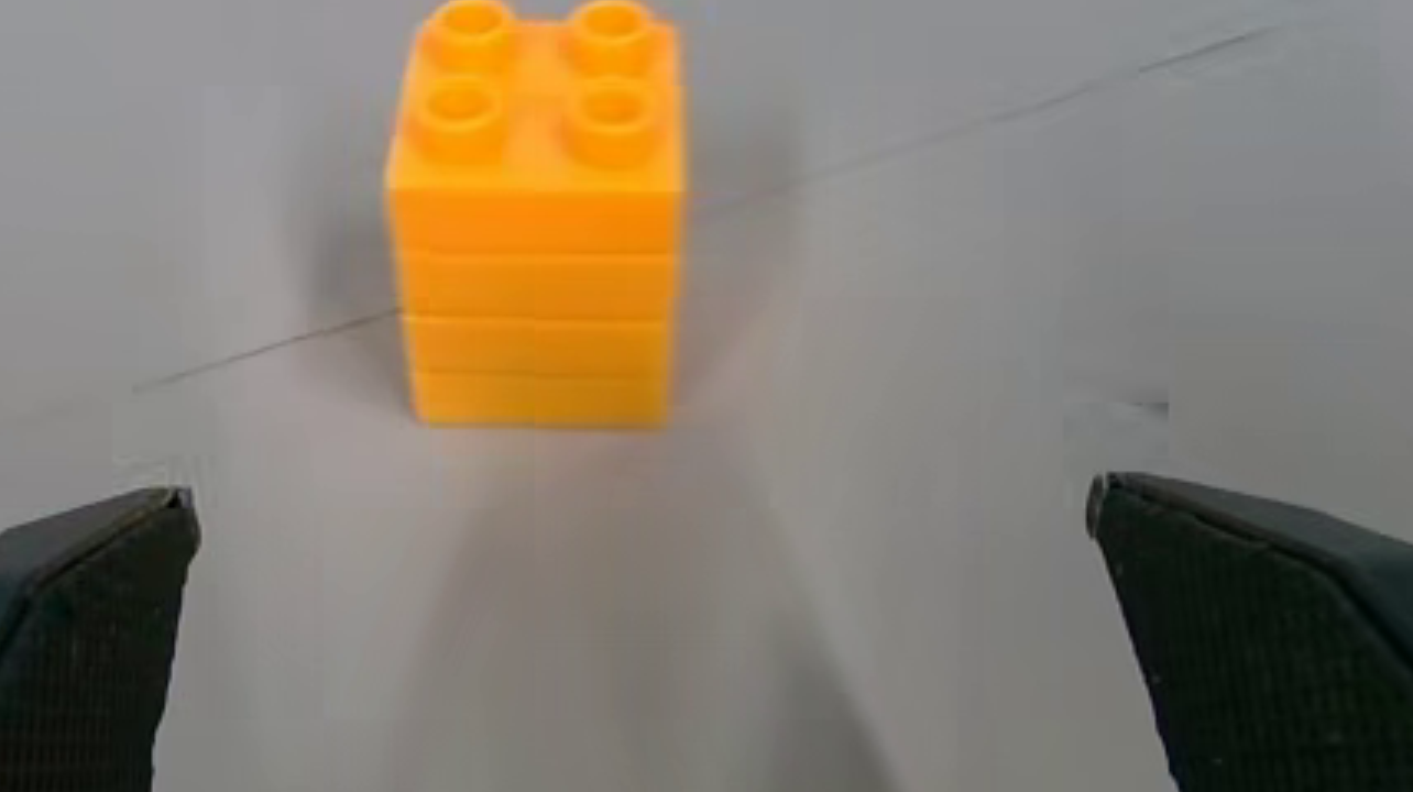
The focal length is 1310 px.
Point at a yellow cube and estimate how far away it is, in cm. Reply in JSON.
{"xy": [543, 212], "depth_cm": 14.1}
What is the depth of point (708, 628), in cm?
15.1
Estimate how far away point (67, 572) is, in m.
0.08
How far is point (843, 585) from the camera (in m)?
0.15
